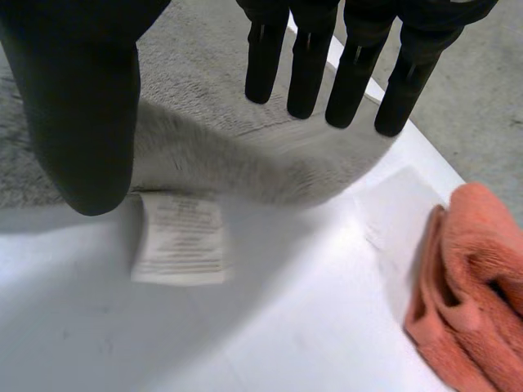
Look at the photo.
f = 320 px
(1) Width of the care label please. I need it in cm. Roughly is fine. Number only.
Solution: 4
